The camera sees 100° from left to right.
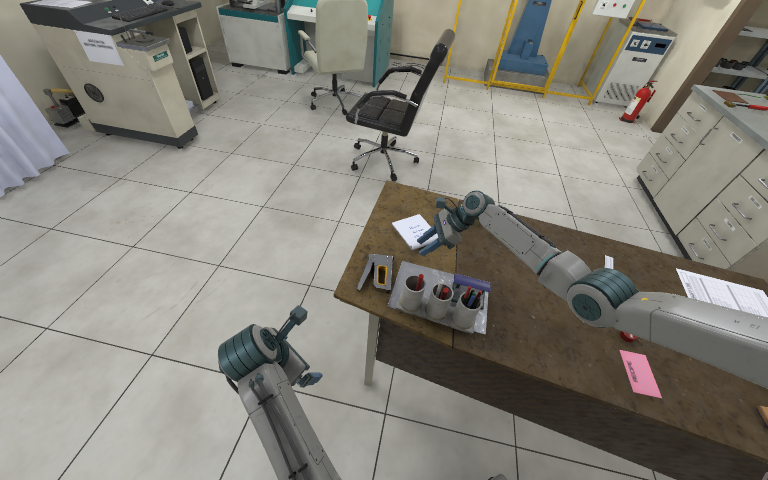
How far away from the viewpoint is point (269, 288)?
1.942 m

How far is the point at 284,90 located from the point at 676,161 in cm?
400.1

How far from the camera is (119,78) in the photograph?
2.503 metres

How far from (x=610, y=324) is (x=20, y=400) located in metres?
2.278

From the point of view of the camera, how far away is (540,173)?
305.7 cm

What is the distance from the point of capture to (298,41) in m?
4.265

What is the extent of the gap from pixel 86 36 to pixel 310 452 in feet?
10.741

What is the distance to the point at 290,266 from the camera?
6.790 ft

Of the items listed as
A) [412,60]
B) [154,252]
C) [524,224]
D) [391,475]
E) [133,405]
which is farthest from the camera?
[412,60]

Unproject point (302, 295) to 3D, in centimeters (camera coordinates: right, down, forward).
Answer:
(-48.6, 33.1, 192.4)

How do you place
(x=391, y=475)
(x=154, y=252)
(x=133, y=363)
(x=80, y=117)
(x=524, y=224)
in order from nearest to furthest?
(x=524, y=224) → (x=391, y=475) → (x=133, y=363) → (x=154, y=252) → (x=80, y=117)

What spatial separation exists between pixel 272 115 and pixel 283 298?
2395 mm

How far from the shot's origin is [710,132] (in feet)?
7.544

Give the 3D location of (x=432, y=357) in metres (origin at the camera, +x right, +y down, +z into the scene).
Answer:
(0.185, 0.449, 1.232)

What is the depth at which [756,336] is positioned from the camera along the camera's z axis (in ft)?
1.452

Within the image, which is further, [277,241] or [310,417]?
[277,241]

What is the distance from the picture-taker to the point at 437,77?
4.654 m

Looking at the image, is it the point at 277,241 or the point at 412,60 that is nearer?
the point at 277,241

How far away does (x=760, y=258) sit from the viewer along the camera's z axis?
188.2cm

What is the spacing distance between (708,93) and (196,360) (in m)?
3.827

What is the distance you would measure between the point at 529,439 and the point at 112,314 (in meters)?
2.219

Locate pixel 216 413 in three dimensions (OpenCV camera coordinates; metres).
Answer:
(-0.757, 0.784, 1.457)

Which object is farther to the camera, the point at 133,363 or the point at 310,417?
the point at 133,363
